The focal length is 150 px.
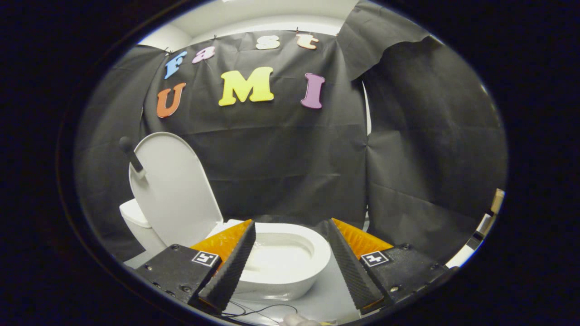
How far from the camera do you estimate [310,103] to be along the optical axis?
0.911 meters

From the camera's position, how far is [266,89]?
0.865 metres

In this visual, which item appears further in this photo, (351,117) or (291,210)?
(291,210)

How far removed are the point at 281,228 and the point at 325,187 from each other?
61.4 cm

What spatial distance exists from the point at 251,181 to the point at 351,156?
0.732 metres

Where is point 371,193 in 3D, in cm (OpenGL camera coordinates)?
(52.8, -22.5, -88.5)

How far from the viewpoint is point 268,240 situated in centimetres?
49.8

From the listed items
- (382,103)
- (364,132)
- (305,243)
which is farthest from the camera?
(364,132)

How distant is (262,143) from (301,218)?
0.732 m

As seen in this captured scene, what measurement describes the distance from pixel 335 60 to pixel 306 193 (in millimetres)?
1221

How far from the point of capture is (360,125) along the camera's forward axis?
0.876 m

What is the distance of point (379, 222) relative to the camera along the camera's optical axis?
30.24 inches

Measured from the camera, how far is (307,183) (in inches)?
42.12

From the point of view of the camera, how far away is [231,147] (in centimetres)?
93.7

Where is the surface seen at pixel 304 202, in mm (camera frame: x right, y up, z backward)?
(77, -329, -1091)

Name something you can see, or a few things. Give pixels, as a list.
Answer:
- pale floor (326, 294)
- short dark handle (131, 156)
- cistern (134, 215)
- thin dark cable (258, 311)

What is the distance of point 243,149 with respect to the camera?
0.950 metres

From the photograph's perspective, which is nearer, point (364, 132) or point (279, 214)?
point (364, 132)
